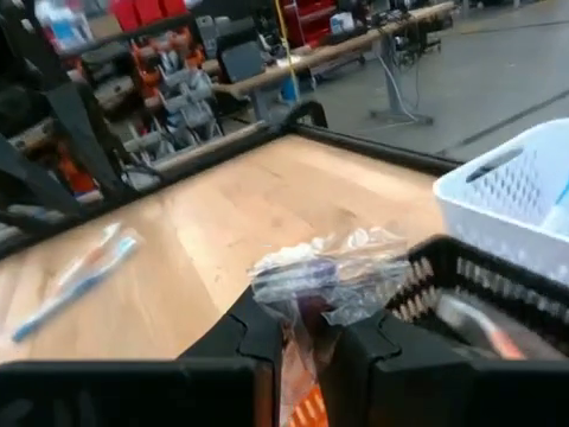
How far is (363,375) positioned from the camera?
6.2 cm

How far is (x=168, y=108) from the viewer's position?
2.17 m

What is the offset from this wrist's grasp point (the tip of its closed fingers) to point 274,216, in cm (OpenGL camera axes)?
(-1.6, 1.5, -38.8)

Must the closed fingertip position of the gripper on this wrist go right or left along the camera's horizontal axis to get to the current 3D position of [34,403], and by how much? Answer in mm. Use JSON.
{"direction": "left", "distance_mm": 25}

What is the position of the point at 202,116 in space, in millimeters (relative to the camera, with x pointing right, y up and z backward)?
(-495, 576, -2255)

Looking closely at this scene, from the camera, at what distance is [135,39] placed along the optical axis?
2.03 metres

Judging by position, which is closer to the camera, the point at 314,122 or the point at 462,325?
the point at 462,325

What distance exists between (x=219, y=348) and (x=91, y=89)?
0.858 feet

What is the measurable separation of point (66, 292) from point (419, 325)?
1.379ft

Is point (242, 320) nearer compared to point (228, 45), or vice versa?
point (242, 320)

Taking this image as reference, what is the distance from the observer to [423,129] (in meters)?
2.88

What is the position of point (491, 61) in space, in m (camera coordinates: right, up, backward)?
(2.029, 1.503, -3.924)

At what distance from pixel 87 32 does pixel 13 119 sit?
83.33 inches

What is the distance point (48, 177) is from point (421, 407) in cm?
23.9

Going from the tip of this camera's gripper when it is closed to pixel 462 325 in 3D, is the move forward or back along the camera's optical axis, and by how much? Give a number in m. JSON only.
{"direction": "forward", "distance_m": 0.130}

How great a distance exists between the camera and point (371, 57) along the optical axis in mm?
5344

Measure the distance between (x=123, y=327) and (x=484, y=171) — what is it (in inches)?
13.86

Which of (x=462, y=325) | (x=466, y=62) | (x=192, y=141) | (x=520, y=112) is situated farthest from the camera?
(x=466, y=62)

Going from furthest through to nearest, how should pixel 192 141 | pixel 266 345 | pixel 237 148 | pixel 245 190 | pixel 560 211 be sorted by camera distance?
pixel 192 141, pixel 237 148, pixel 245 190, pixel 560 211, pixel 266 345

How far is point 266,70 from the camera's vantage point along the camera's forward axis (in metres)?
2.29

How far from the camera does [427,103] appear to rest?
3381mm

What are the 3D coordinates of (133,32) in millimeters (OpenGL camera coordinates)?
(-822, 982, -2011)

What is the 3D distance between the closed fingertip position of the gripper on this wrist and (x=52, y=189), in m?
0.18

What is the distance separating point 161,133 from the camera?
7.276ft

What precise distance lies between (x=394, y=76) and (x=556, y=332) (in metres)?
3.10

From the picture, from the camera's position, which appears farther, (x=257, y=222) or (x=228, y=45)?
(x=228, y=45)

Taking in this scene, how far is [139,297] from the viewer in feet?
1.36
